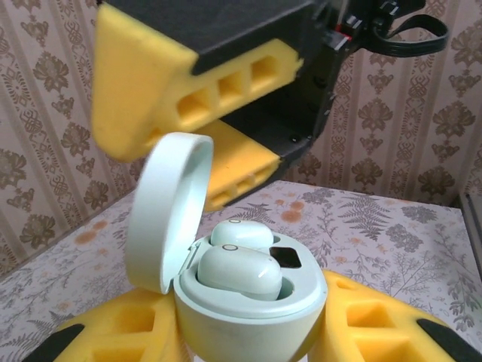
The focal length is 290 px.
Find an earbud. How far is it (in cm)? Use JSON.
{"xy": [230, 267], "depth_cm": 6.6}
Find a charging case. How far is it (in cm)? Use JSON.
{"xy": [227, 326], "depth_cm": 5.9}
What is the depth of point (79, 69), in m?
0.598
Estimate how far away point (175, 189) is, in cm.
5.8
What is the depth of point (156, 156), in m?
0.060
